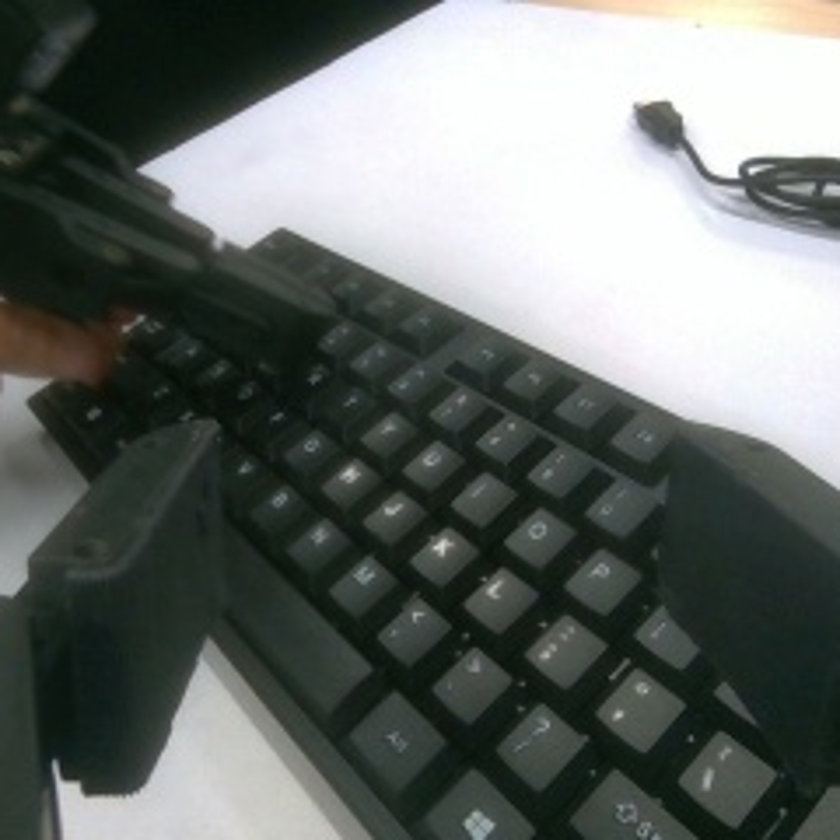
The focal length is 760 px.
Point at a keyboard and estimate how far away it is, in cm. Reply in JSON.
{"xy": [481, 673], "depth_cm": 16.4}
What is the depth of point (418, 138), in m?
0.40
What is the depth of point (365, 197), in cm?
36.6
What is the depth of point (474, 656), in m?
0.17
